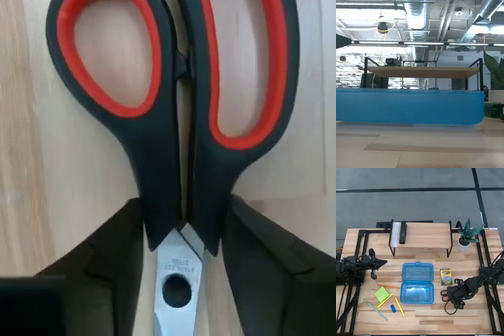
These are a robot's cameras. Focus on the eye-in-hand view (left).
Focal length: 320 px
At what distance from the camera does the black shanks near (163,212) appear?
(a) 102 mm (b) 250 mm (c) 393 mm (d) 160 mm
(a)
